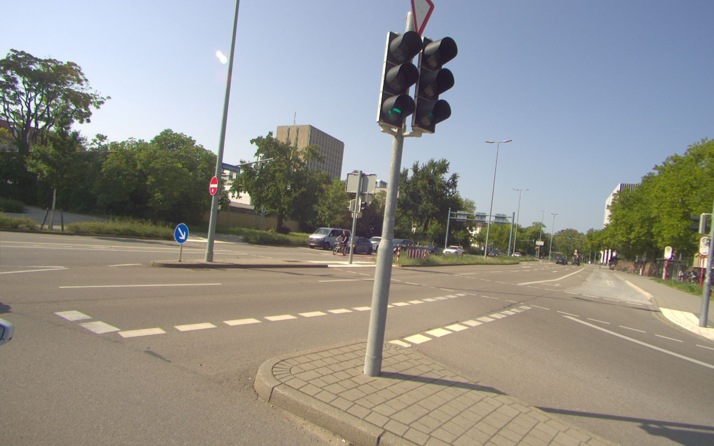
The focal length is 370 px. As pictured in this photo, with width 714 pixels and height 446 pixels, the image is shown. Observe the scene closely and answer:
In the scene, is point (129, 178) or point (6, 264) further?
point (129, 178)

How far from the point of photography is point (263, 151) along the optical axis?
41.8 metres

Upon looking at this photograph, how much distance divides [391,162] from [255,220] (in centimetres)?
5344

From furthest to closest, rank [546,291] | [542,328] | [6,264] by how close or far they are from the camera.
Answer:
[546,291]
[6,264]
[542,328]

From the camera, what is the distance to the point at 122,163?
28.3 meters

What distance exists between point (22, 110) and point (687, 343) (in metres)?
60.6

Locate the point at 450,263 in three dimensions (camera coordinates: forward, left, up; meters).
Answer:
(25.98, -6.48, -2.06)

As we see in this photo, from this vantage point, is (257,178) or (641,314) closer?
(641,314)

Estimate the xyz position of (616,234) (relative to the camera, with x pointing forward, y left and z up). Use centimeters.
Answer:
(6497, -4555, -32)

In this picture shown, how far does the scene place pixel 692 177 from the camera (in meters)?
44.4

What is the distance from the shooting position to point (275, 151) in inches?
1742

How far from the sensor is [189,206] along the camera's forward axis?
38.5m

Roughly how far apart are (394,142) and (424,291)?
8081 millimetres

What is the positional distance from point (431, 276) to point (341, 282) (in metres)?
6.44

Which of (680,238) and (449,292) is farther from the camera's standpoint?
(680,238)

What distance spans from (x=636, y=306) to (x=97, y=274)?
1635 centimetres

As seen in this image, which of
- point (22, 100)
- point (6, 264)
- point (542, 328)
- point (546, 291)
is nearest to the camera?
point (542, 328)

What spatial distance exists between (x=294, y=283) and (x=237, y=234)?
27.2 meters

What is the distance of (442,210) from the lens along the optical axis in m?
78.3

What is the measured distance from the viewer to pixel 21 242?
13501 millimetres

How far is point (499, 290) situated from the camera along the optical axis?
1340 cm

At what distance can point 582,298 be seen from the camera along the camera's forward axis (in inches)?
541

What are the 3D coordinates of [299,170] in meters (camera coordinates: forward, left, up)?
(42.73, 6.91, 7.08)
